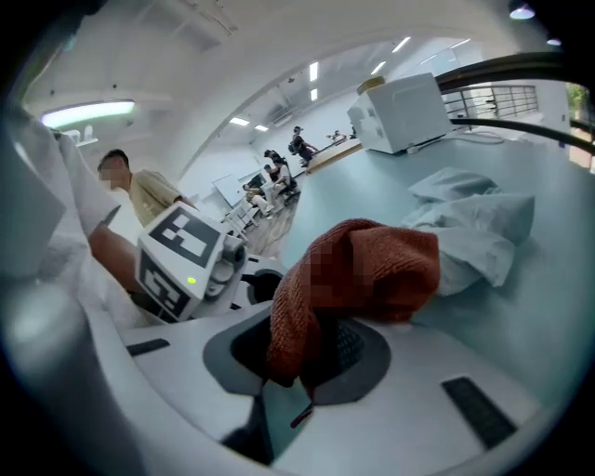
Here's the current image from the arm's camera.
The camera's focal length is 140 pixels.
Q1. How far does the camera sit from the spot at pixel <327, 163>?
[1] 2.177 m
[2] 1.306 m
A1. [2]

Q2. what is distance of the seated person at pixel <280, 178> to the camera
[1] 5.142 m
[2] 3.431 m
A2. [2]

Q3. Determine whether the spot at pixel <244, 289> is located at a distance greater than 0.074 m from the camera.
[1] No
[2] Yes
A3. [2]

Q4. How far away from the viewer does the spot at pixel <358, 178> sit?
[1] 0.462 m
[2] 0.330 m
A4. [1]

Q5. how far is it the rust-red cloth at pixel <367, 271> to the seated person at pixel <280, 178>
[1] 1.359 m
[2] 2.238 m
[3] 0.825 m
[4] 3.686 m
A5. [4]

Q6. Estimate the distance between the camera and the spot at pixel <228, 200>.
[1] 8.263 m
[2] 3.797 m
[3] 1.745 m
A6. [2]

